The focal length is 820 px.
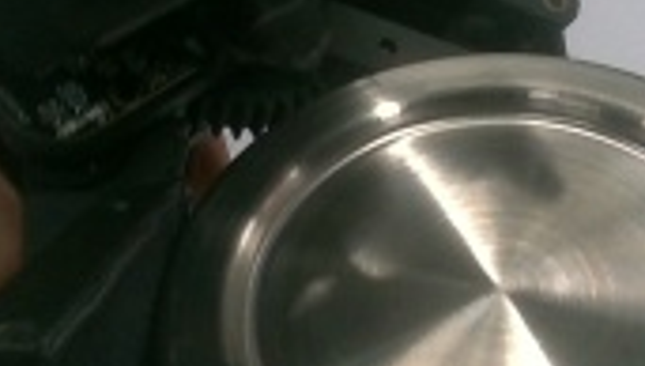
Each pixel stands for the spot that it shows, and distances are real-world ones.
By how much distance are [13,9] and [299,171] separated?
3.2 cm

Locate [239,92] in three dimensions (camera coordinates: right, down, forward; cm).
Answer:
(-1.1, -1.2, 11.5)

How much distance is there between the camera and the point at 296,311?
7.9cm

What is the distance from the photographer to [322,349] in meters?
0.077

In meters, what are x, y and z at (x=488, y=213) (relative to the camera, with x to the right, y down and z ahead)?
(0.017, 0.003, 0.083)

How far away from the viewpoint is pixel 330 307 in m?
0.079

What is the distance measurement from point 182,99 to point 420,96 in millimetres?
36

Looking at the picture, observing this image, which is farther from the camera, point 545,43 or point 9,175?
point 545,43

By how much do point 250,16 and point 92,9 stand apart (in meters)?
0.029

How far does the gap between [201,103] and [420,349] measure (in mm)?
53

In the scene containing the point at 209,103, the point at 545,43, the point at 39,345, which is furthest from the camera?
the point at 545,43

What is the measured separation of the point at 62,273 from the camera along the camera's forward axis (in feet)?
0.246

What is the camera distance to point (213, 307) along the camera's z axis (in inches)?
3.14

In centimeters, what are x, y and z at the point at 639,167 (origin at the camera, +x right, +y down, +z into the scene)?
(3.4, -0.2, 8.4)

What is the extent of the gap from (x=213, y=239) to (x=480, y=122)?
0.031 metres

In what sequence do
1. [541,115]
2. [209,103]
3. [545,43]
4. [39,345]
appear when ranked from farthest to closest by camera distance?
[545,43] → [209,103] → [541,115] → [39,345]

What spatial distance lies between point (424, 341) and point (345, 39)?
0.056m

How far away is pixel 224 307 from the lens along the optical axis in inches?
3.14

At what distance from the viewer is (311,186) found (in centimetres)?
8.6

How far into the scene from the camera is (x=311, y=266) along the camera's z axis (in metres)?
0.082

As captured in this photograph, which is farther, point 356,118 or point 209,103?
point 209,103

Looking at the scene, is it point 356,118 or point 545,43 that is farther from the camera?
point 545,43

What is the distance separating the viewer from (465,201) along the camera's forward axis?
0.084 meters
